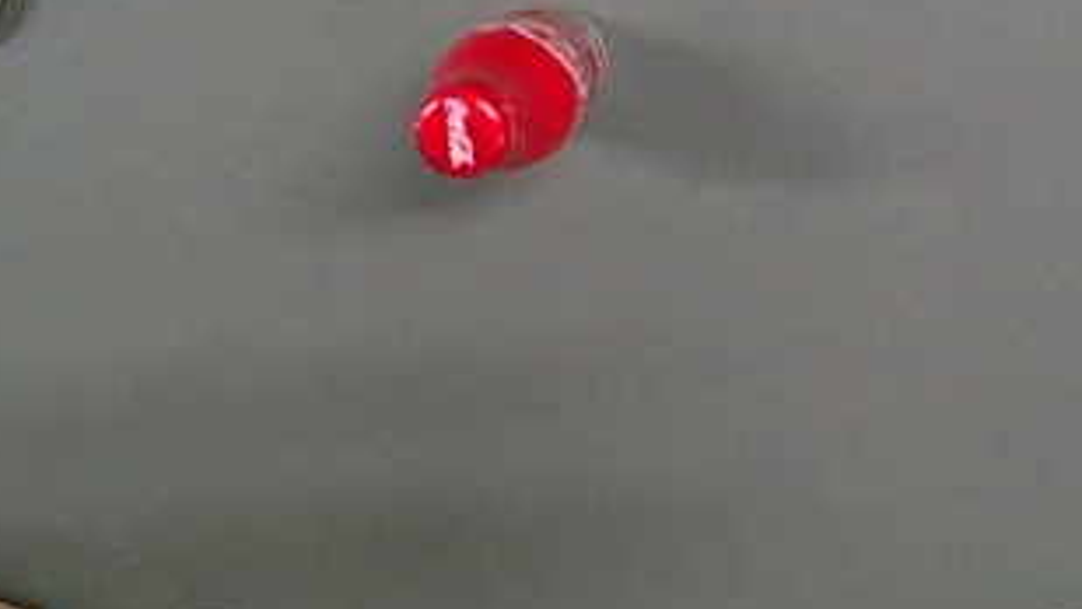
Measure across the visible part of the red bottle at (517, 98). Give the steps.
True size ≈ 5.0 cm
Edge pixels: (445, 60), (572, 128)
Size in the image = √((572 - 445)² + (128 - 60)²) = 144 px
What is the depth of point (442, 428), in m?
0.618
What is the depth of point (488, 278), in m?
0.605
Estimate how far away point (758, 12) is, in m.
0.583
